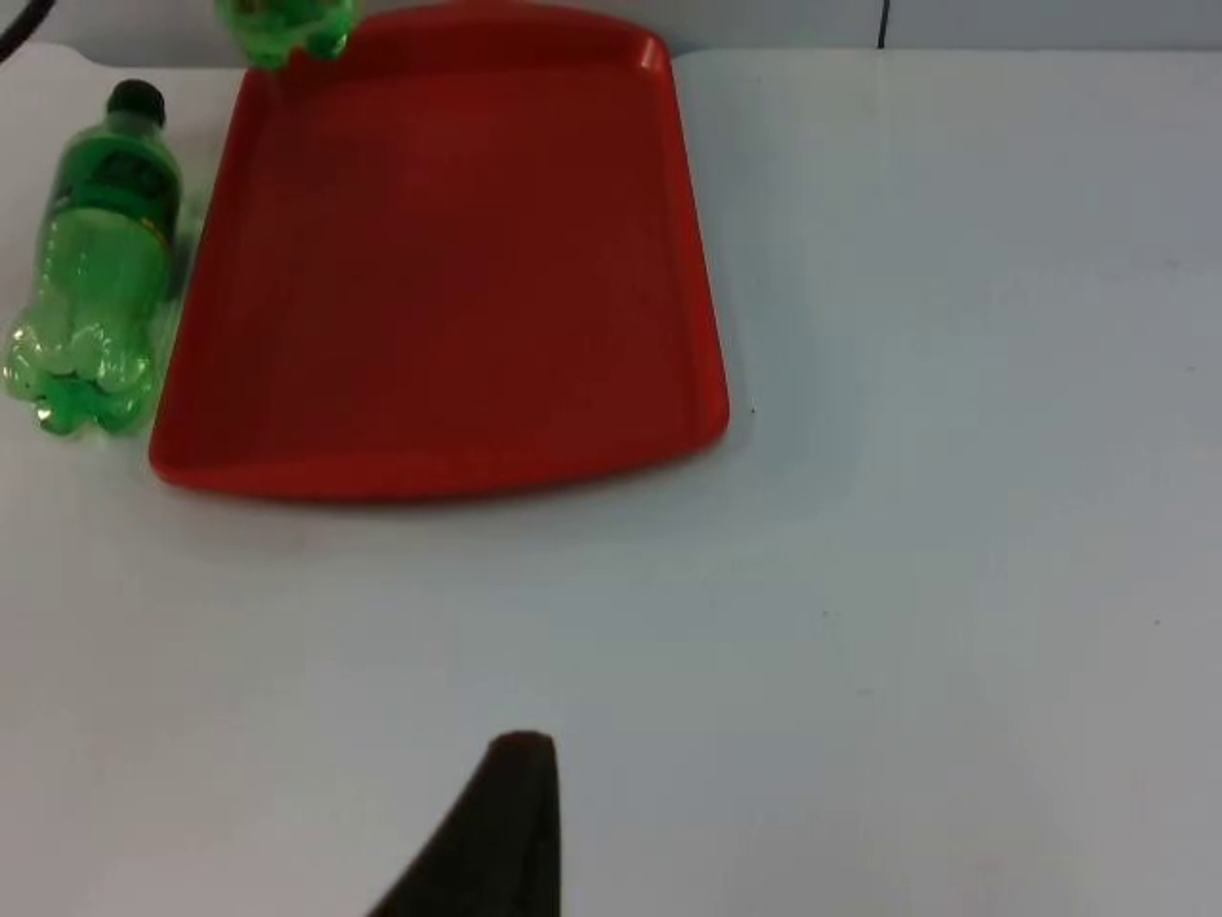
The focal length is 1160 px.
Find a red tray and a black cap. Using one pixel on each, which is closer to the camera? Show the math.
Red tray: at (447, 297), depth ≈ 58.3 cm
Black cap: at (138, 96), depth ≈ 64.5 cm
Comparison: 58.3 < 64.5
Answer: red tray
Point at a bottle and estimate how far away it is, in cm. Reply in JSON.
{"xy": [79, 362], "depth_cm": 50.7}
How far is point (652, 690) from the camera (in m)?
0.437
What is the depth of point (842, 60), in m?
0.715
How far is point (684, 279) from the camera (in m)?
0.581
